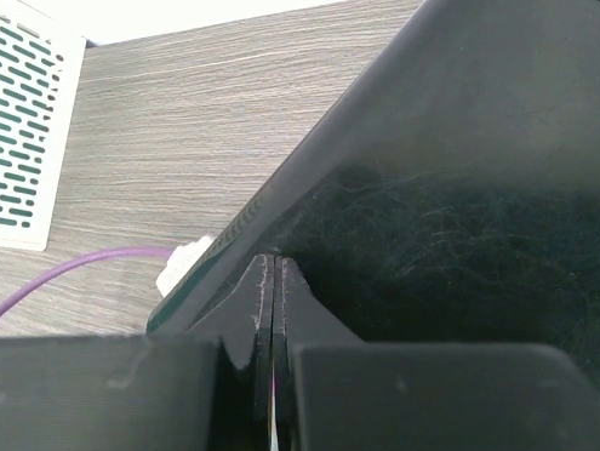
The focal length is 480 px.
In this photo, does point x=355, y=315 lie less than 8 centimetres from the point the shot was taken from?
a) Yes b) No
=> b
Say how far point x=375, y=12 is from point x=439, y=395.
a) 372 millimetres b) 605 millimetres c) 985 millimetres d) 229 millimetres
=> a
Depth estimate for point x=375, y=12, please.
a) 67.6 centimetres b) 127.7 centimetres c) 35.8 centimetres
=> c
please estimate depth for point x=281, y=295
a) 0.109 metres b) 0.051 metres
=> a
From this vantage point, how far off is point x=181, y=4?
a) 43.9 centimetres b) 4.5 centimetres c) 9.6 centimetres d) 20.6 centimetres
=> a
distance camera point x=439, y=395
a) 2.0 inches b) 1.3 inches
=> b
